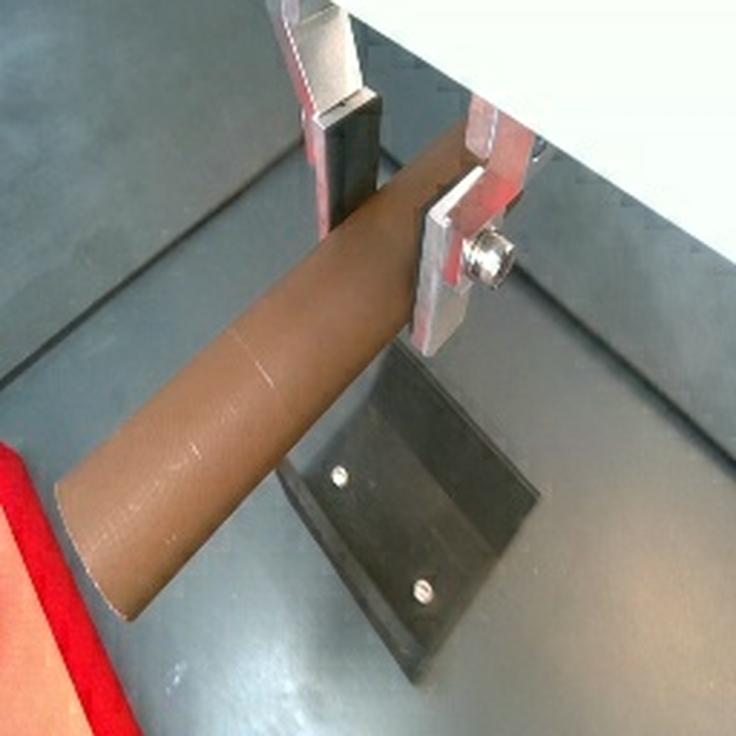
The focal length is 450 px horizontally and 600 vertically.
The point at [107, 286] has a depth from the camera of 37.8 cm.
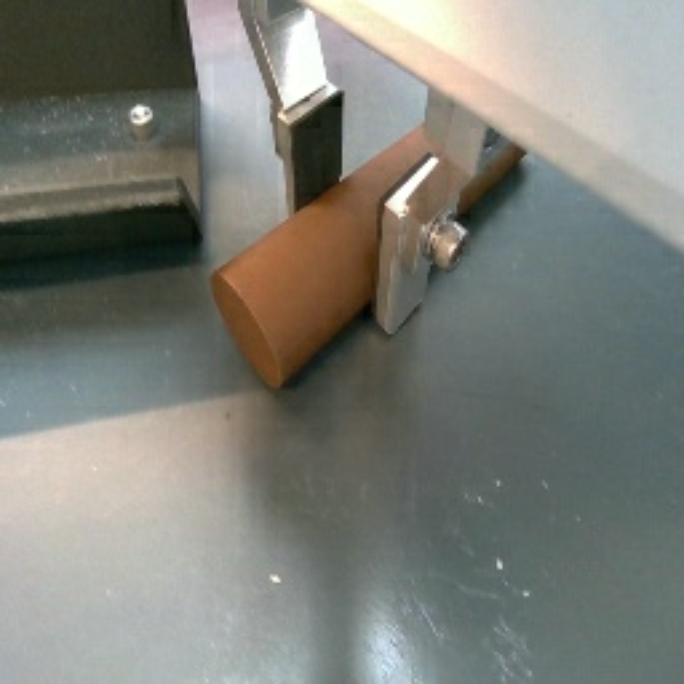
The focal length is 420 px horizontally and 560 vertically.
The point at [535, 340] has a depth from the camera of 14.3 cm.
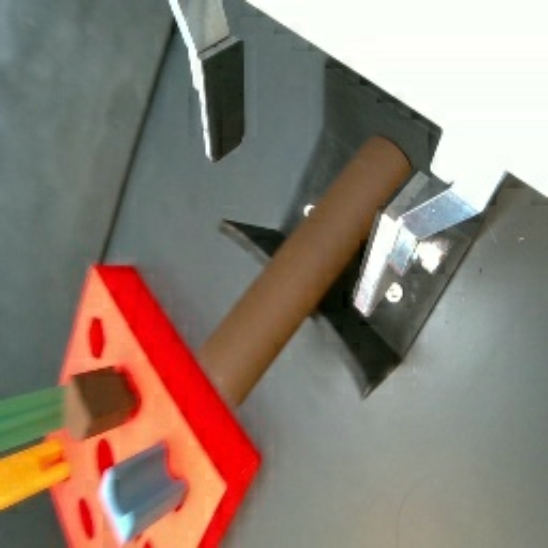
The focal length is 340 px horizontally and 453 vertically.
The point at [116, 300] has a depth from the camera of 33.8 cm.
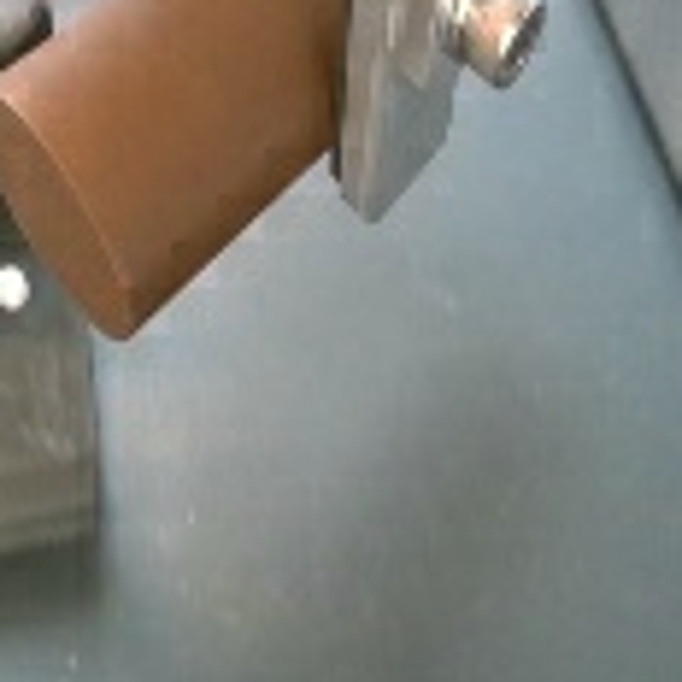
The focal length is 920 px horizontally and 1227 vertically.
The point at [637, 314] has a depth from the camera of 31.4 cm.
